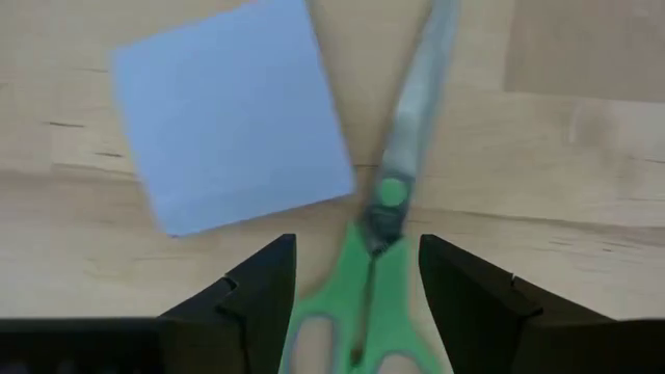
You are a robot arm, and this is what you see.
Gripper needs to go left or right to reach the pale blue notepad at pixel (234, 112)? left
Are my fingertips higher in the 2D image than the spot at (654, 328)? yes
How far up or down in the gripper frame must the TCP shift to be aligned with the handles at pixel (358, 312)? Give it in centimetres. 3.6 down
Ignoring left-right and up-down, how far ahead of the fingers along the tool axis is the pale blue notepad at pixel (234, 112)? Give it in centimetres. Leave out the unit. 3.1
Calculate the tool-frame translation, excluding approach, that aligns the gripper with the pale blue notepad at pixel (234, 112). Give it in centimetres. 4.5 left, 3.8 up
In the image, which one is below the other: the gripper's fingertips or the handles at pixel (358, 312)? the handles at pixel (358, 312)
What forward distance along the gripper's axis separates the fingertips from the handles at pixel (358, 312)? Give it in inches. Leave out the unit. 0.5
